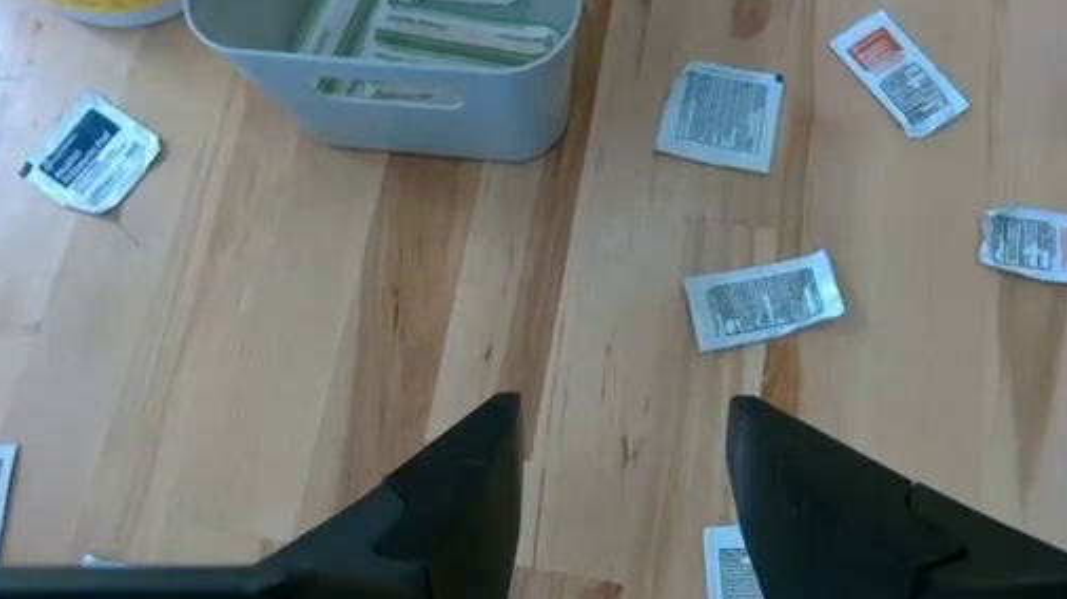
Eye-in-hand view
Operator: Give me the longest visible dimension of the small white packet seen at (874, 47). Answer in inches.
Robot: 2.5 in.
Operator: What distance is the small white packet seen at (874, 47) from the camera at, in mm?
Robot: It's about 313 mm away.
